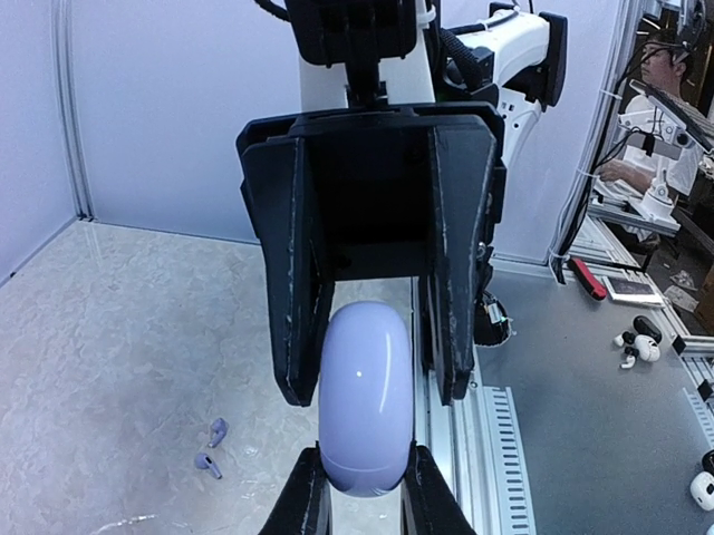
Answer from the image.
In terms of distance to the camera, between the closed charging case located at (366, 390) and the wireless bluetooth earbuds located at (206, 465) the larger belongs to the wireless bluetooth earbuds.
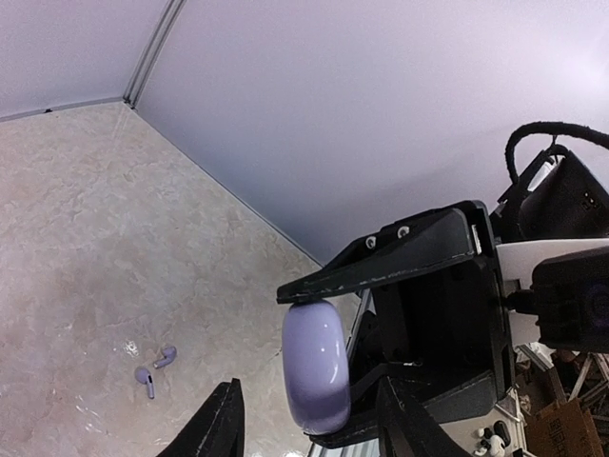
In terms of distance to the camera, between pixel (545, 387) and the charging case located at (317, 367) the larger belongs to pixel (545, 387).
